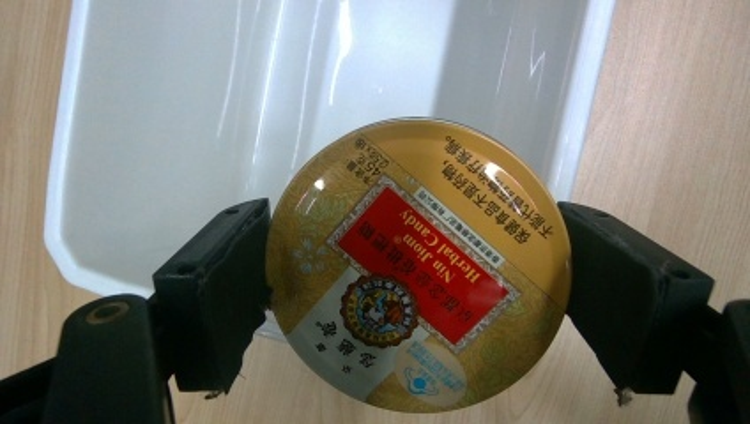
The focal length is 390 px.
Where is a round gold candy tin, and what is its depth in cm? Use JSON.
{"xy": [418, 251], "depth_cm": 8.3}
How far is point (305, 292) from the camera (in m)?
0.088
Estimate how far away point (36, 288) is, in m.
0.299
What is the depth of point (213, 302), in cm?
6.8
